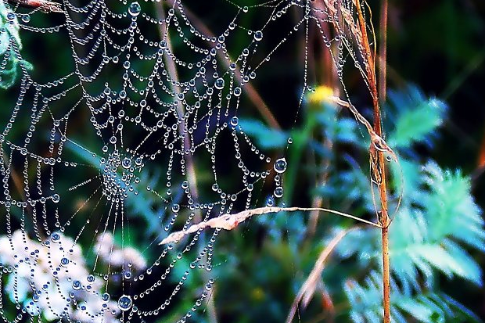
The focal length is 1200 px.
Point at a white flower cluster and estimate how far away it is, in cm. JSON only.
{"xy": [66, 278], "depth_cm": 44.2}
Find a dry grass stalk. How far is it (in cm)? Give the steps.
Location: (249, 214)
Edge pixels: (159, 241), (379, 224)
Span in pixels = √((379 − 159)² + (241 − 224)²) = 221 px
Physical span ≈ 5.8 cm
Distance from the camera = focal length × physical span ÷ span in pixels = 1200 × 5.8 ÷ 221 = 31.5 cm
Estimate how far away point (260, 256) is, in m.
0.52
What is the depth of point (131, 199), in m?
0.51
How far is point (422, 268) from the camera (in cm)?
45.0
